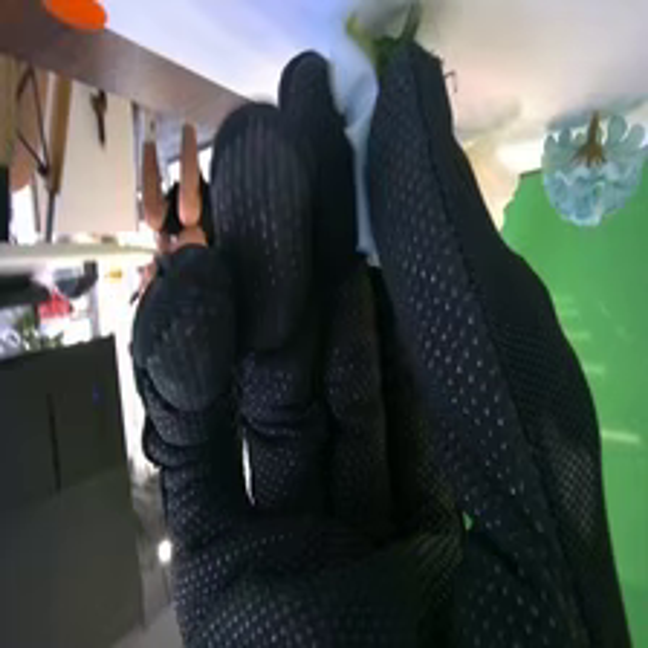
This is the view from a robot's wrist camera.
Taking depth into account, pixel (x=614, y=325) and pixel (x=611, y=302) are 1.5 inches apart.
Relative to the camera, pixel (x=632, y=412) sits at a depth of 36.7 inches.
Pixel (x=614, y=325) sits 37.0 inches from the camera.
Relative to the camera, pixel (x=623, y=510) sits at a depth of 37.5 inches.
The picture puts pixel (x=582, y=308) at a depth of 38.3 inches.
